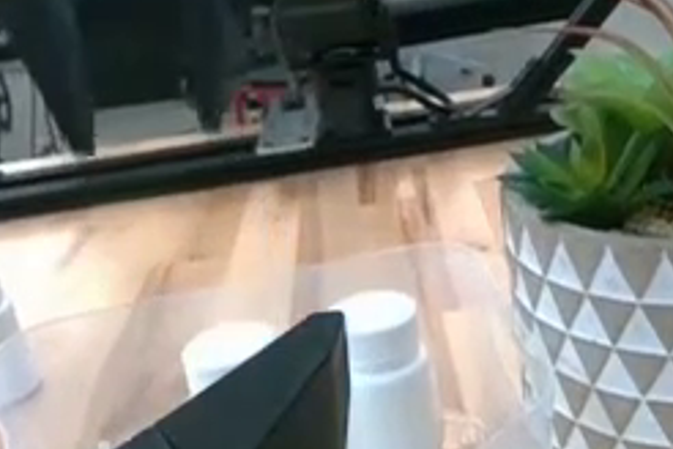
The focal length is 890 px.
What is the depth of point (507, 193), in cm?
31.6
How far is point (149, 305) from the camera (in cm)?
52.7
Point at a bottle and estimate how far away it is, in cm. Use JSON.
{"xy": [392, 417], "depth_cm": 36.2}
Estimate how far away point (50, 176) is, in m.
0.80
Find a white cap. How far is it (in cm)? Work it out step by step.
Location: (378, 313)
Edge pixels: (369, 292), (392, 368)
Size in pixels = √((392 - 369)² + (368 - 292)²) = 79 px
Physical size ≈ 3.4 cm
Depth = focal length · physical size / size in pixels = 890 · 3.4 / 79 = 38.3 cm
